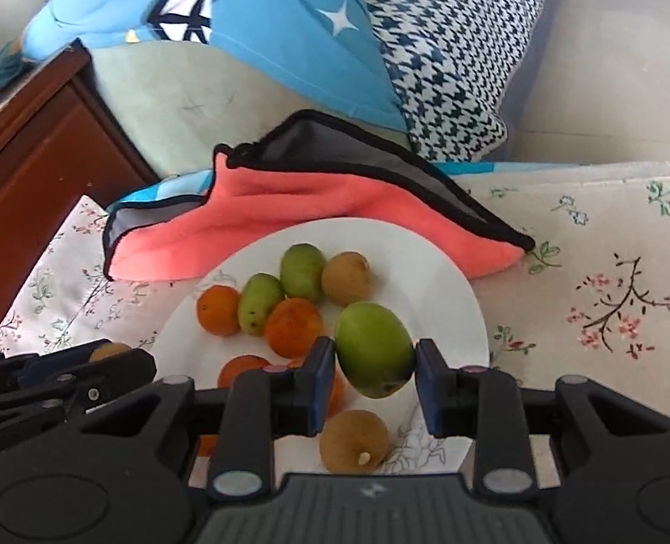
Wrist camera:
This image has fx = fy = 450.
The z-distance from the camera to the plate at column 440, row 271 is 224 mm.
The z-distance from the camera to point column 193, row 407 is 88 mm.
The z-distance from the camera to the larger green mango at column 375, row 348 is 136 mm.
